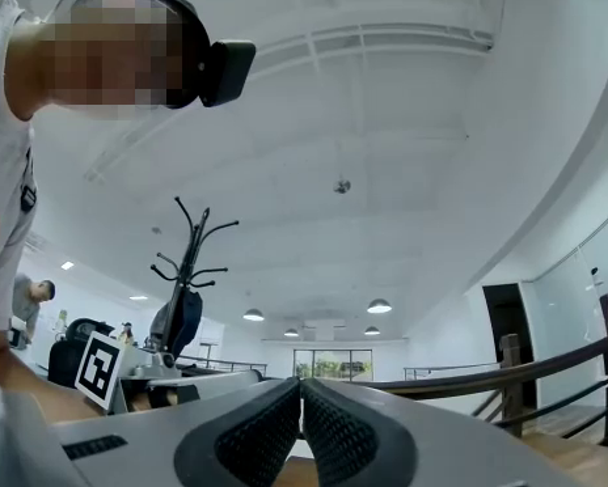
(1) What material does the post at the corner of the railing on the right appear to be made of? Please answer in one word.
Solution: Wood
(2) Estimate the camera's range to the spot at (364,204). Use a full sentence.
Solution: As far as I can tell, the spot at (364,204) is 372 centimetres from the camera.
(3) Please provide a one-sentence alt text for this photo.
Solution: A wide-angle view from a gripper shows a bright white interior with a person leaning in close at the upper left.
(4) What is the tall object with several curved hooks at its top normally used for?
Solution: Hanging coats and hats
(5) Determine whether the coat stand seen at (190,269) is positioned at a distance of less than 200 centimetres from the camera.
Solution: yes
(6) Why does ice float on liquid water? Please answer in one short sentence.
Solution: Ice floats because it is less dense than liquid water.
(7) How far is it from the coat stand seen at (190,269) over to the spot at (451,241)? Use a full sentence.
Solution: As the crow flies, the coat stand seen at (190,269) to the spot at (451,241) is 390 centimetres.
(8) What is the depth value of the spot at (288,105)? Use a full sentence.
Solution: The spot at (288,105) lies at roughly 243 centimetres from the camera.
